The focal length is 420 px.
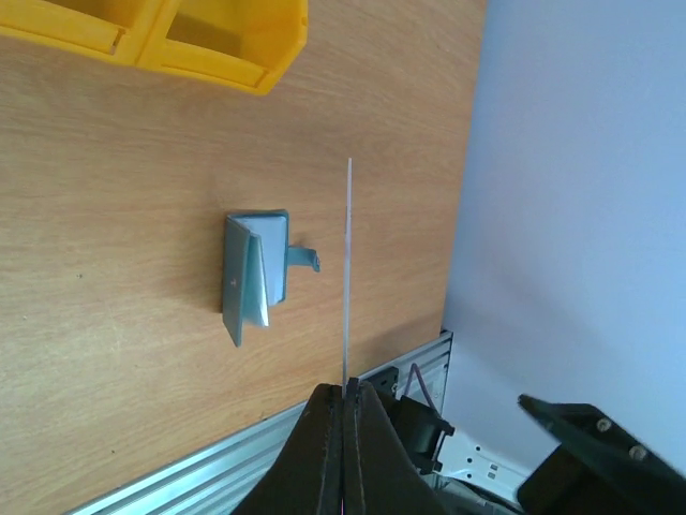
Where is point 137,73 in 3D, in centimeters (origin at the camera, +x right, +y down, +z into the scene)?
(-15.8, -14.1, 32.5)

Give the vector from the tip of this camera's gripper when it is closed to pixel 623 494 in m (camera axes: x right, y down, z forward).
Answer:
(0.123, 0.070, 0.086)

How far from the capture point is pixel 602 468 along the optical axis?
18.4 centimetres

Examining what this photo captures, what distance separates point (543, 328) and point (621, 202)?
0.809 ft

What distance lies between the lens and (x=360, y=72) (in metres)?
0.516

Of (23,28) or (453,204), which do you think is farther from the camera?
(453,204)

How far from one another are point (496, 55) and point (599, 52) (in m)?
0.164

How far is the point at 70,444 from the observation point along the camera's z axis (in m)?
0.339

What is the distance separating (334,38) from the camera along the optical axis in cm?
47.4

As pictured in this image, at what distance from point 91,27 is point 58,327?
214 millimetres

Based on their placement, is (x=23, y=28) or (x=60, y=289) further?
(x=60, y=289)

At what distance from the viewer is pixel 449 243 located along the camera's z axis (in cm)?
79.3

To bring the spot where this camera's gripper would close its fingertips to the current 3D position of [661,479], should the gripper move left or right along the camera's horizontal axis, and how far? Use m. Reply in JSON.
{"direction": "right", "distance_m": 0.139}

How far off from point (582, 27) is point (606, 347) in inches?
20.50

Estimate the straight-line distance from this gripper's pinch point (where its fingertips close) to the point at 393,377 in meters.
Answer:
0.653

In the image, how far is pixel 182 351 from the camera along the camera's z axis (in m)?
0.402

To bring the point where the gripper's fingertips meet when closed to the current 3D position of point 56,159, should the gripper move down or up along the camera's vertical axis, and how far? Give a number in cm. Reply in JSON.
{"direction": "up", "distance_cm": 10.1}

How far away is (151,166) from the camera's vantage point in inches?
13.66

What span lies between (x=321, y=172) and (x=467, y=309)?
19.03 inches

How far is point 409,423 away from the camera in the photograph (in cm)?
54.9

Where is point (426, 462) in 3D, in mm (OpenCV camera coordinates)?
(109, 263, 527)

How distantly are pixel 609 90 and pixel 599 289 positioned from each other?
1.035 feet

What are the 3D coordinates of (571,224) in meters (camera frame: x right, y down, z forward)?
(0.391, -0.050, 0.701)

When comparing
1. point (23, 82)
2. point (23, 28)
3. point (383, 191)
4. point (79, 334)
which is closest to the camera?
point (23, 28)

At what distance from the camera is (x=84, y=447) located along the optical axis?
1.143 ft

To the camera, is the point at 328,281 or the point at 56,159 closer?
the point at 56,159

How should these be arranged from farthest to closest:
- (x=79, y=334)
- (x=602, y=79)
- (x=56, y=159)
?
(x=602, y=79) → (x=79, y=334) → (x=56, y=159)
